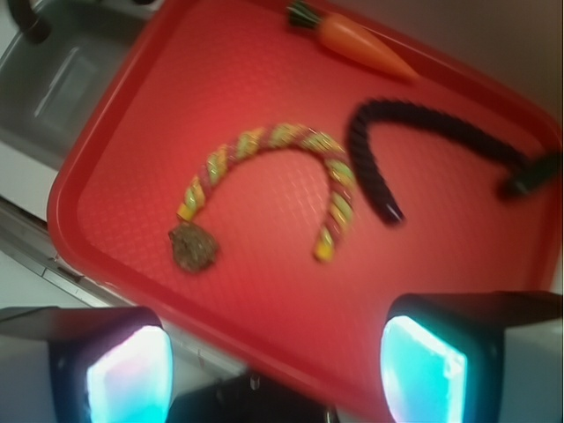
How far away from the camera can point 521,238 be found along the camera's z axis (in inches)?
9.15

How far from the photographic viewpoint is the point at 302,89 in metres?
0.255

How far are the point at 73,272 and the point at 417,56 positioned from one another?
34.7cm

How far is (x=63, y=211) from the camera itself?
0.752 ft

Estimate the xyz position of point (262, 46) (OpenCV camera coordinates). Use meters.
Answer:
(-0.005, -0.156, 0.262)

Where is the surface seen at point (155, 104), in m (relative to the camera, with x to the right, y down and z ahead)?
(-0.101, -0.099, 0.255)

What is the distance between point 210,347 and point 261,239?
92 millimetres

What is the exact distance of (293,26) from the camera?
0.264 meters

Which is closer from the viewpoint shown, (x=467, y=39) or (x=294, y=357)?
(x=294, y=357)

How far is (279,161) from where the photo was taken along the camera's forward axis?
0.793 ft

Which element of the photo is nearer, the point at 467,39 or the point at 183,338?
the point at 183,338

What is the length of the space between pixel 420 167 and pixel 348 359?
0.166 metres

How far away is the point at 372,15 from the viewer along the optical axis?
0.263 m

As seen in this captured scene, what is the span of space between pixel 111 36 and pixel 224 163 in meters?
0.190

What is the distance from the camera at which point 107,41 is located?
0.275 m

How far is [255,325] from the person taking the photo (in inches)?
8.80

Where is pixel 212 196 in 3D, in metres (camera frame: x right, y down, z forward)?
(-0.045, -0.015, 0.238)

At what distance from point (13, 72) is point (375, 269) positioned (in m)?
0.403

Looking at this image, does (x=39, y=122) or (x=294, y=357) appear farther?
(x=39, y=122)

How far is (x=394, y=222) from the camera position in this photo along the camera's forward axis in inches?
9.05

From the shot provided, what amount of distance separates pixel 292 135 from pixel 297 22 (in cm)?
11.4
